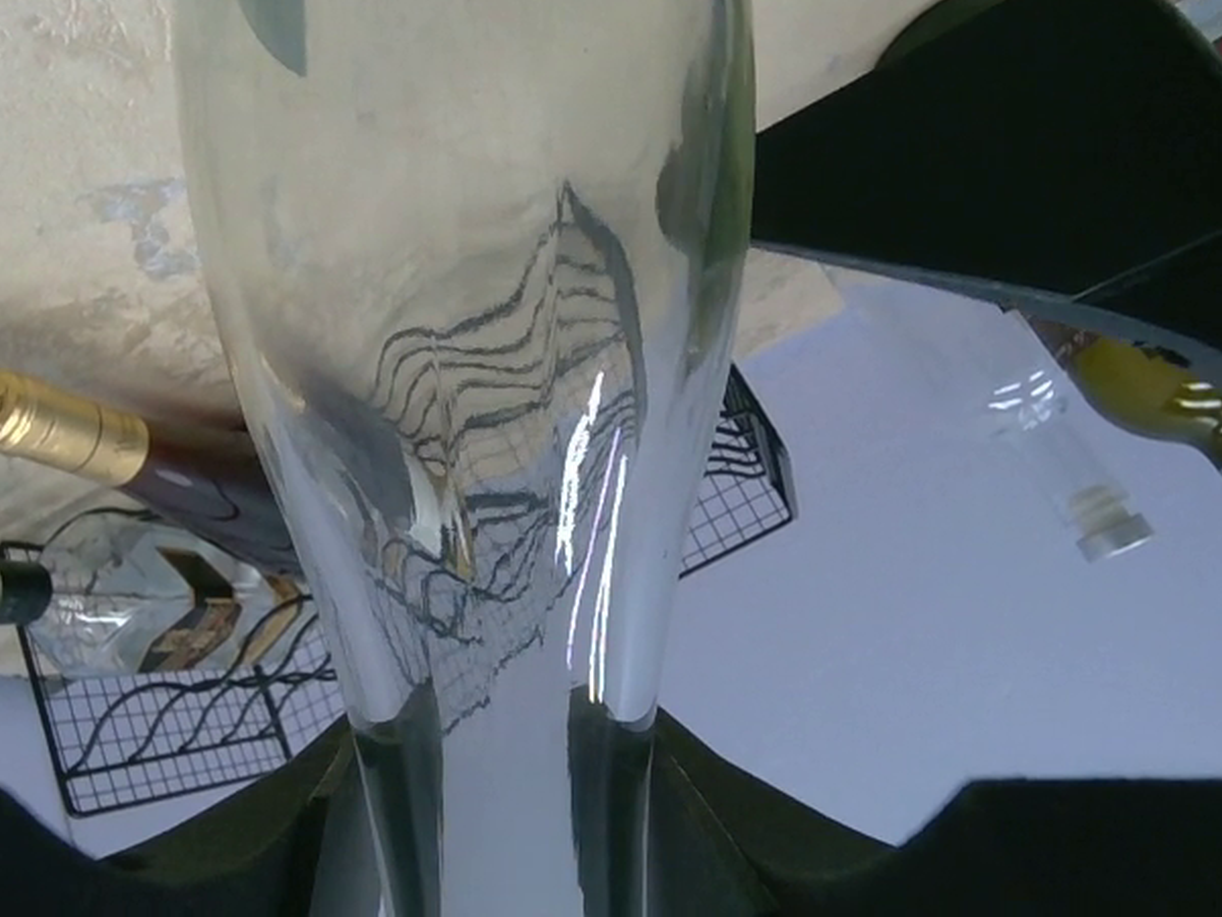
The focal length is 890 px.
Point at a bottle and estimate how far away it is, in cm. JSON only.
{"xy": [131, 600], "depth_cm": 44.0}
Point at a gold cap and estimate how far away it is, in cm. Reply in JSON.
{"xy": [47, 428], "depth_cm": 31.7}
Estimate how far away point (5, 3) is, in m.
0.22
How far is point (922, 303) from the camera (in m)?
0.48
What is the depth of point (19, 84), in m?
0.24
